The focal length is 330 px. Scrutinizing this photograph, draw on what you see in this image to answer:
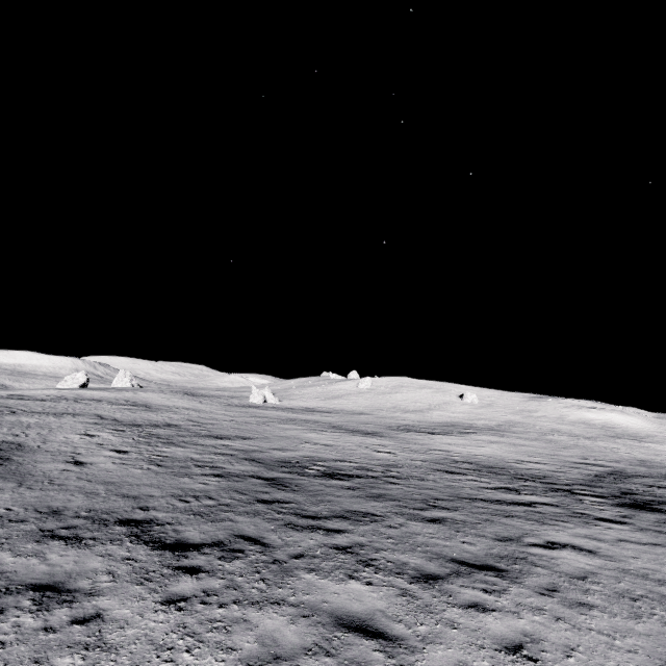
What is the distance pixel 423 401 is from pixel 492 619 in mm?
66705

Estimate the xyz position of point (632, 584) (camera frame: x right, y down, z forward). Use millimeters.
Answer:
(7195, 6043, 8008)

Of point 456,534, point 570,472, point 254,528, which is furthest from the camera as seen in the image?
point 570,472

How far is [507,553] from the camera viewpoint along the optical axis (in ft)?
30.0

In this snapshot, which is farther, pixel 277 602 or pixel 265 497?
pixel 265 497

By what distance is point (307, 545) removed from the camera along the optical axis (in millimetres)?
8547

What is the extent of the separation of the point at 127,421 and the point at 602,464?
40.2 meters

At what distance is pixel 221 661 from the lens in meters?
4.73

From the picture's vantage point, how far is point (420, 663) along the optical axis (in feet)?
16.4

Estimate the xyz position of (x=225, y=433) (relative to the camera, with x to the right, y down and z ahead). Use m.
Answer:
(-8.83, 8.24, 27.31)

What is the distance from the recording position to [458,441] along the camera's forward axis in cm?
3366

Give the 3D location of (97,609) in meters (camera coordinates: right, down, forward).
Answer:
(-3.93, 4.61, 5.56)

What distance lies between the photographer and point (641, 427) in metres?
58.5

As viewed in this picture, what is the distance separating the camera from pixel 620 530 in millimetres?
11883

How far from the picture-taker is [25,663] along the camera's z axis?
441 cm

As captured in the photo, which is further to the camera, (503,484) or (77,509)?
(503,484)

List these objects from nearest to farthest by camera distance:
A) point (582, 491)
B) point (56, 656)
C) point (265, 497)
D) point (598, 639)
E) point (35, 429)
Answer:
point (56, 656) → point (598, 639) → point (265, 497) → point (582, 491) → point (35, 429)

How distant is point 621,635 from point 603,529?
7349 mm

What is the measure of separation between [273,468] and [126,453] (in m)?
7.68

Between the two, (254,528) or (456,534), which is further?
(456,534)

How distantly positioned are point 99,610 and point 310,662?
3631 millimetres

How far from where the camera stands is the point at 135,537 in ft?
26.9

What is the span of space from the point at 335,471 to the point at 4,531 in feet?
40.6
